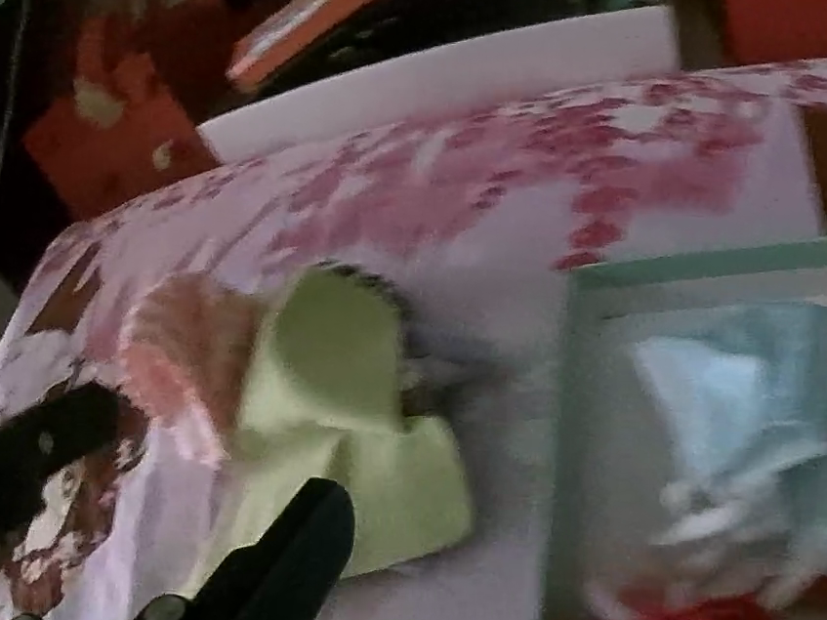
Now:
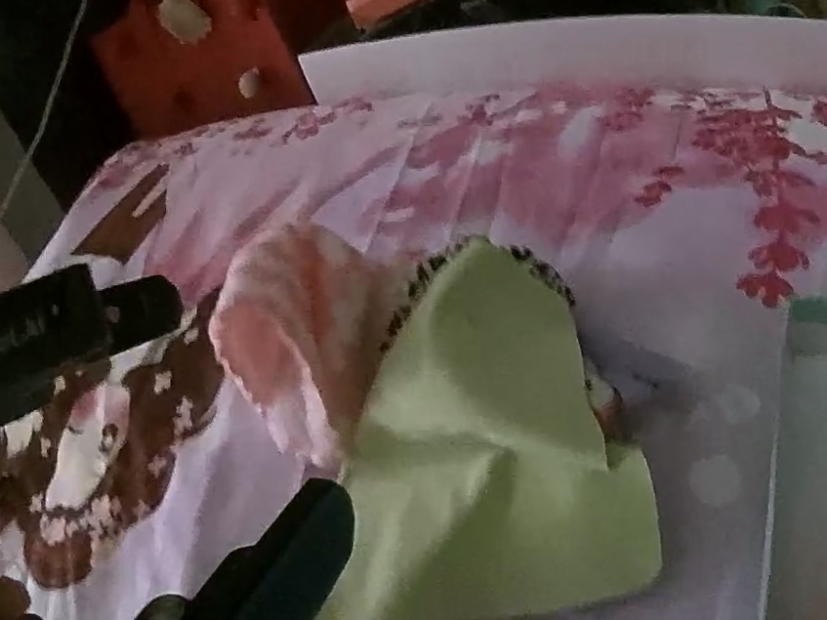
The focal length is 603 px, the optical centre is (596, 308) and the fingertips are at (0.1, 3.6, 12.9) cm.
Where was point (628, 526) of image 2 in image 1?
[441, 488]
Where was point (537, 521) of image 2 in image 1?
[371, 492]
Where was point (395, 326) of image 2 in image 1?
[253, 347]
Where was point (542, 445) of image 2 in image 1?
[368, 427]
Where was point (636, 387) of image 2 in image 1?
[447, 368]
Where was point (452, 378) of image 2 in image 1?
[292, 381]
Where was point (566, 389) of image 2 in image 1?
[383, 378]
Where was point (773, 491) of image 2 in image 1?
[557, 446]
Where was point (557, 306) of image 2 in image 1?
[379, 310]
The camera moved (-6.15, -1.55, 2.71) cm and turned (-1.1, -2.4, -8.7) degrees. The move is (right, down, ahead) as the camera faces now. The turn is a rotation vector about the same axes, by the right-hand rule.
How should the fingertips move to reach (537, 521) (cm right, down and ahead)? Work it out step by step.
Same point in image 1: (371, 492)
Lens distortion: too large to triangulate
Depth ≈ 17.0 cm
Right of the camera ≈ -1.8 cm
Down from the camera ≈ 6.3 cm
From the fingertips = (right, down, depth) − fingertips = (-1.8, 6.3, 17.0) − (0.1, 3.6, 12.9) = (-1.9, 2.7, 4.1) cm
Between the fingers? no
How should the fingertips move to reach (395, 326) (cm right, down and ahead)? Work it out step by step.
Same point in image 1: (253, 347)
Lens distortion: too large to triangulate
Depth ≈ 20.4 cm
Right of the camera ≈ -7.1 cm
Down from the camera ≈ 0.6 cm
From the fingertips = (right, down, depth) − fingertips = (-7.1, 0.6, 20.4) − (0.1, 3.6, 12.9) = (-7.2, -3.0, 7.5) cm
Between the fingers? no
